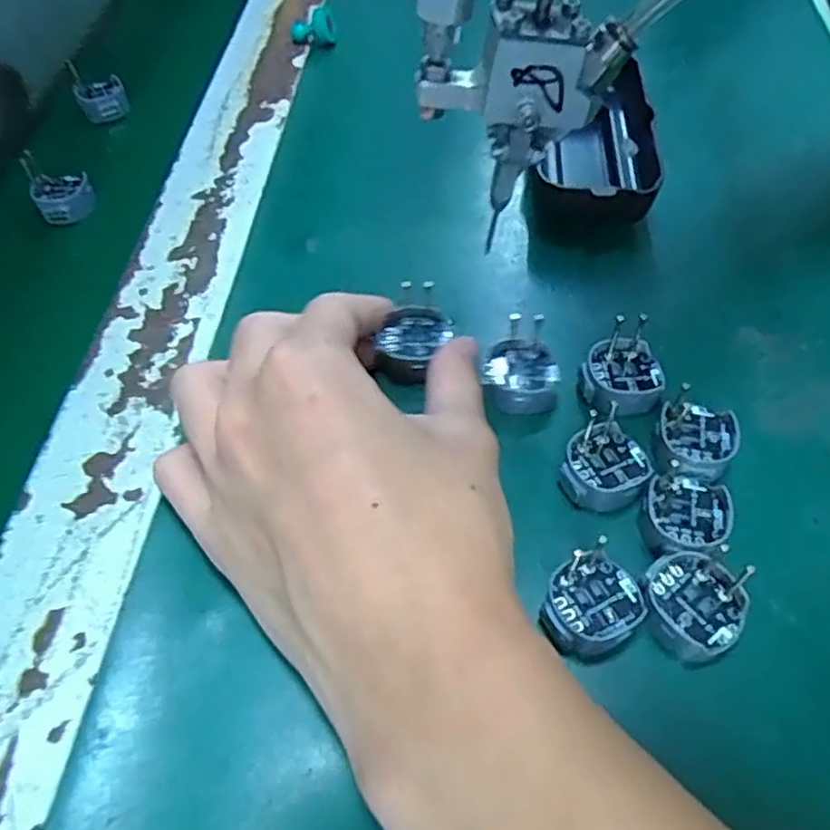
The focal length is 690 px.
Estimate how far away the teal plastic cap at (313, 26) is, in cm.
39.6
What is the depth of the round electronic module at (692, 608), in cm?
20.0
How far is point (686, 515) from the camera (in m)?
0.21
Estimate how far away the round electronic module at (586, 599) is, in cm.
20.3
